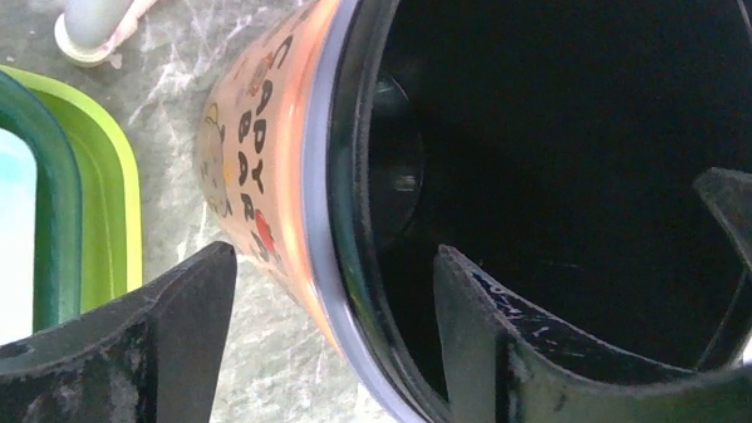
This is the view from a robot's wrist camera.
- If this photo were printed as a transparency, would the bucket at (491, 104) appear on the left or right when viewed face-up?
- right
- Pushing the bucket at (491, 104) from its right side in the image, would it travel toward the edge or the middle of the photo?
- the middle
